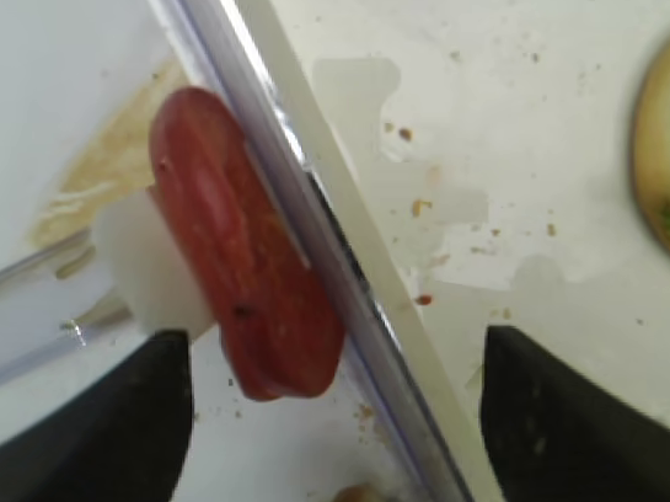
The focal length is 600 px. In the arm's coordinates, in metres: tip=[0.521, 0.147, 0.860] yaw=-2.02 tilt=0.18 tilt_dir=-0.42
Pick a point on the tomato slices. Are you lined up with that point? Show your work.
Tomato slices: at (245, 249)
Going straight down, the gripper lands at: (336, 294)
Gap right in the picture ≈ -0.022 m
Gap up in the picture ≈ 0.018 m
Picture right, in the arm's axes = (cos(yaw), sin(yaw)) = (cos(-2.02), sin(-2.02)) = (-0.434, -0.901)
Picture up, in the arm's axes = (-sin(yaw), cos(yaw)) = (0.901, -0.434)
Move = gap right × picture right + gap up × picture up = -0.022 × (-0.434, -0.901) + 0.018 × (0.901, -0.434) = (0.026, 0.012) m
Goal = tip + move = (0.521, 0.147) + (0.026, 0.012) = (0.547, 0.159) m
Length of the move = √(0.026² + 0.012²) = 0.029 m
Lined up (within 0.02 m)? 0.029 ≥ 0.02, so no
